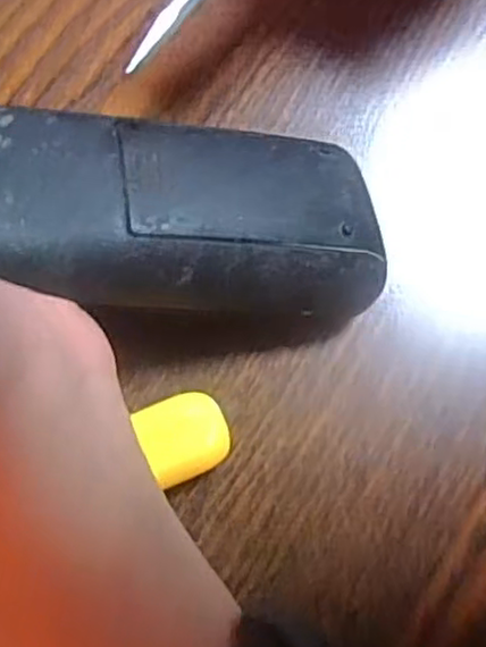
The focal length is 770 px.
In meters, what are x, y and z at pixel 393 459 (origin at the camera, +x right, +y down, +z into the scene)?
(0.036, 0.032, 0.198)

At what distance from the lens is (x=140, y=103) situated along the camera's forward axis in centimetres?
21.0

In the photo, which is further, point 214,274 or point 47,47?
point 47,47

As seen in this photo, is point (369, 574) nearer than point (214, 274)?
No

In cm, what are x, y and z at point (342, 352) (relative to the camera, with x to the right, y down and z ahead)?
(2.5, 0.7, 20.3)

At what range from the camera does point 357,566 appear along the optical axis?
193 mm

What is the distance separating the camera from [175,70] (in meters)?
0.213

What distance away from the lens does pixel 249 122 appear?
0.210m

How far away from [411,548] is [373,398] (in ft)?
0.116

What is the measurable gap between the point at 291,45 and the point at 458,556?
0.140 metres

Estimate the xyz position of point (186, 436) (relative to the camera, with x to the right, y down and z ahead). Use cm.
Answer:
(-1.4, 2.5, 18.0)

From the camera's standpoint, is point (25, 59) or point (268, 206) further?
point (25, 59)

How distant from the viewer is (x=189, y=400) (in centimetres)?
18.4

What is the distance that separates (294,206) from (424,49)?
82mm

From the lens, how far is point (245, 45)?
21.4 centimetres

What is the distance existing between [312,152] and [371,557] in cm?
9.7

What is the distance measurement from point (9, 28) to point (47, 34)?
12 millimetres

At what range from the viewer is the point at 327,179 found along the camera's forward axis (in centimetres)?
17.7

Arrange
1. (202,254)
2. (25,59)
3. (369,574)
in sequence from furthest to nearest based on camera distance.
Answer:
(25,59) → (369,574) → (202,254)

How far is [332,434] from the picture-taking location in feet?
0.652

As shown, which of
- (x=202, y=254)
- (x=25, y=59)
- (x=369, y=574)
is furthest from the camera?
(x=25, y=59)

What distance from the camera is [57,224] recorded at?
0.147 metres
